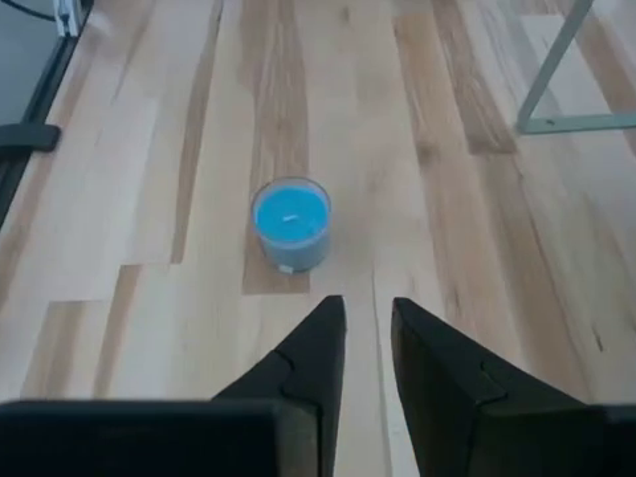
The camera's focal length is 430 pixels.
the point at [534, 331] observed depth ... 26.5 cm
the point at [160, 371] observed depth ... 26.3 cm
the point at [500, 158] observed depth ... 33.7 cm
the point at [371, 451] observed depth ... 23.5 cm
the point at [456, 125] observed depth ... 35.8 cm
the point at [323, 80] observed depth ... 39.2 cm
